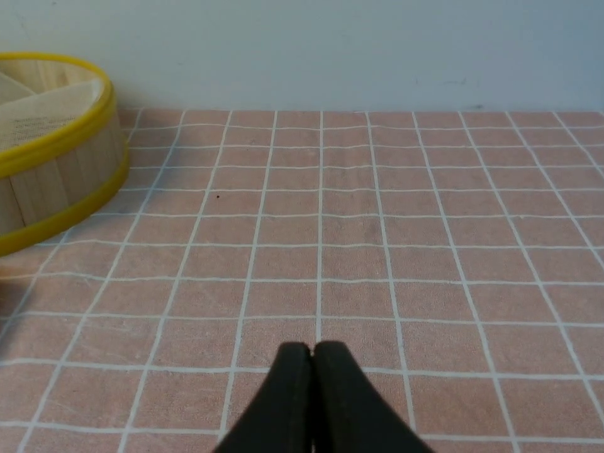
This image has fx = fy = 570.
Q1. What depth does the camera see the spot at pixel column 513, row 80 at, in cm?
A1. 56.9 centimetres

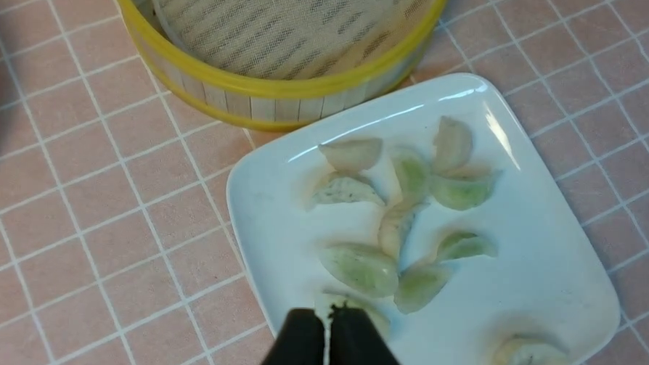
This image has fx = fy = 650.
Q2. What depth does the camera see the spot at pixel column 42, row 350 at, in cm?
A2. 44.6 centimetres

